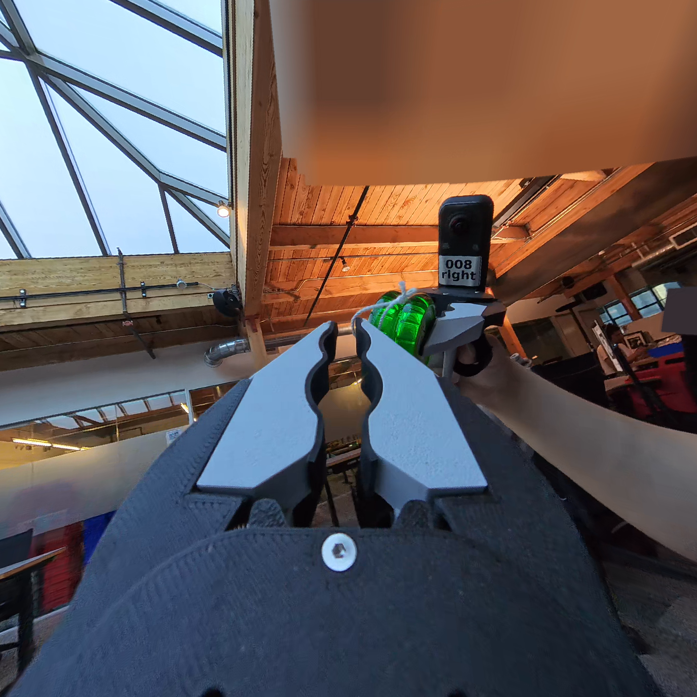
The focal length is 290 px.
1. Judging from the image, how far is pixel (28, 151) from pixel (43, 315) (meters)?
about 1.76m
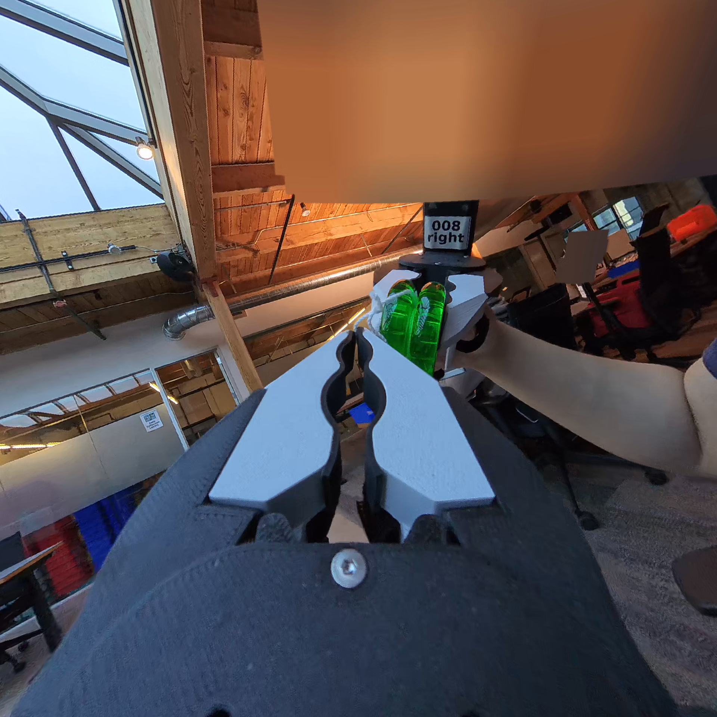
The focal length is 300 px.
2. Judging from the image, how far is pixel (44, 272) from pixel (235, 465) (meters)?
about 4.65m
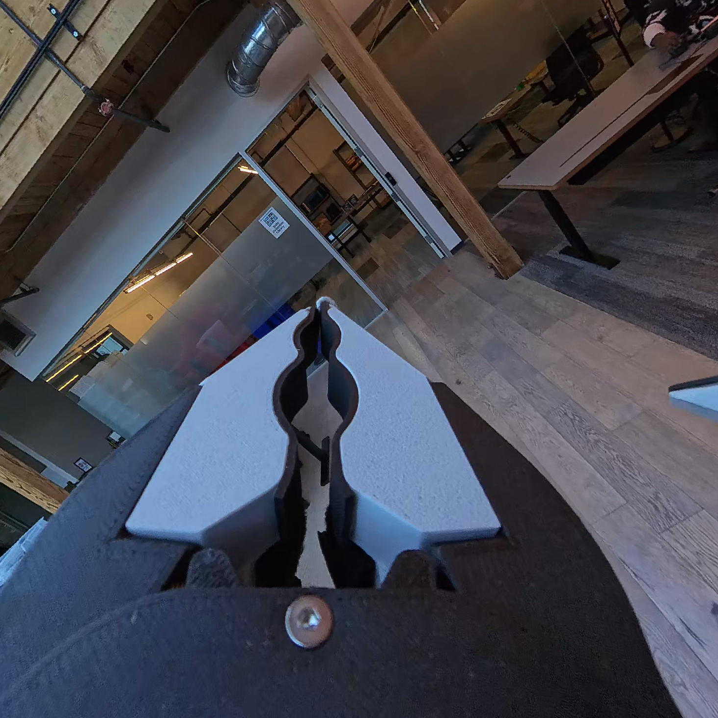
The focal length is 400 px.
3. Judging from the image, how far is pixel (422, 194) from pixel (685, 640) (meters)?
about 4.03m
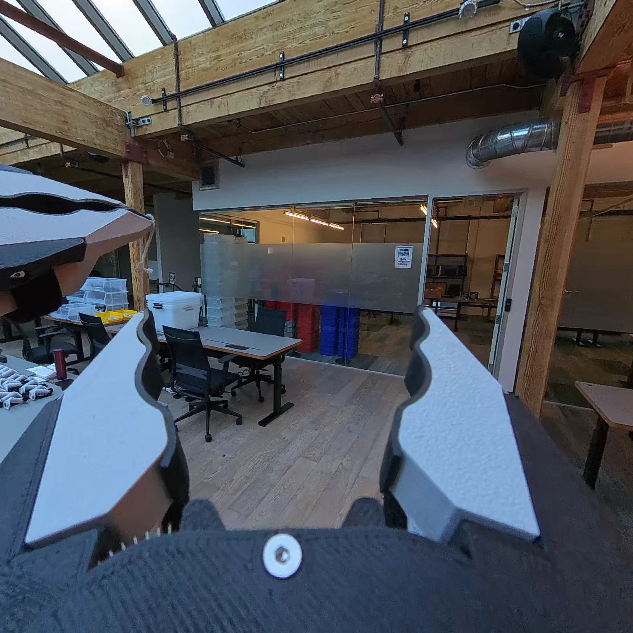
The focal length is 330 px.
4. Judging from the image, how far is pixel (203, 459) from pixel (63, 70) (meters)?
about 6.08m
